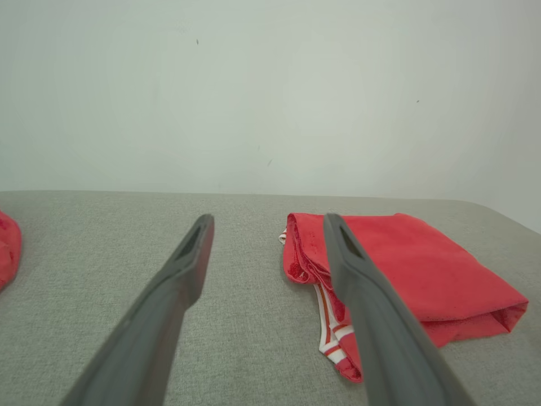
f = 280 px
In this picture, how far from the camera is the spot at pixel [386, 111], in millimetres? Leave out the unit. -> 702
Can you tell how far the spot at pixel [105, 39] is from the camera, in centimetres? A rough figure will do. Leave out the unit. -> 51
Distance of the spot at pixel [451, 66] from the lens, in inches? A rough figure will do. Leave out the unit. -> 27
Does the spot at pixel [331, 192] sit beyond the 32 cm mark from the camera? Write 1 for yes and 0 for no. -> 1
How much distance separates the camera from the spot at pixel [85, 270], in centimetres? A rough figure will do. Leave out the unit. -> 26
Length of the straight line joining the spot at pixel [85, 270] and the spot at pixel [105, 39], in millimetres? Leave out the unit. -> 474
